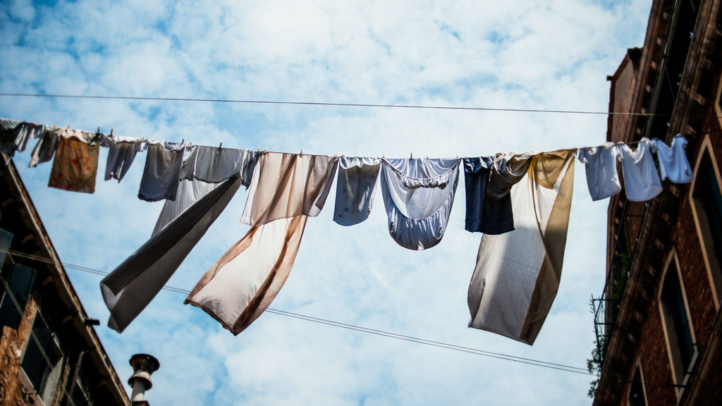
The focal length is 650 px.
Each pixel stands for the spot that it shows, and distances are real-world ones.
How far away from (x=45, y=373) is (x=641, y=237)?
12.6 metres

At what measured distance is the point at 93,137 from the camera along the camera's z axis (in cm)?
957

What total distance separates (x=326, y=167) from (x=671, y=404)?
694 centimetres

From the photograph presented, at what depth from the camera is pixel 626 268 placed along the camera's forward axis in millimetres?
13656

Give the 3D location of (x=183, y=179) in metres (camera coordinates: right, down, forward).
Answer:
(-2.56, -0.34, 9.43)

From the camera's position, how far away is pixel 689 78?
1002 cm

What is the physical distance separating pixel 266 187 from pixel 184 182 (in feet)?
4.12

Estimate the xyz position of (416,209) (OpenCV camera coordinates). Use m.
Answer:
(0.78, 0.09, 9.18)

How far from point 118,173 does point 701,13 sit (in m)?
8.88

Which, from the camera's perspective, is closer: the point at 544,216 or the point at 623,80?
the point at 544,216

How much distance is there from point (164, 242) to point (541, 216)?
5.10 meters

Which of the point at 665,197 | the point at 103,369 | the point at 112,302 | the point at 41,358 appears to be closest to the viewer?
the point at 112,302

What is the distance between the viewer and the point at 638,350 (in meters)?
12.9

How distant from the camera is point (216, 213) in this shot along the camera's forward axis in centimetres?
915

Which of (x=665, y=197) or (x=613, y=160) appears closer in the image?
(x=613, y=160)

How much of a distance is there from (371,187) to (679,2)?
7116 millimetres

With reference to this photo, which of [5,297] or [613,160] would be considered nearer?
[613,160]

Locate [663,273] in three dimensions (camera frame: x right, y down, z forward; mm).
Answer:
(5413, 1267, 11664)

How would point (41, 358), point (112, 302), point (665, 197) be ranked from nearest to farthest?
point (112, 302) < point (665, 197) < point (41, 358)

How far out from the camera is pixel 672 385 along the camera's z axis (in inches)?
412

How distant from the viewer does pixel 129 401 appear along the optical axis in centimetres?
1788

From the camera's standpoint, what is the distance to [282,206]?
9328 millimetres

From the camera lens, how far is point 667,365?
11.1 meters
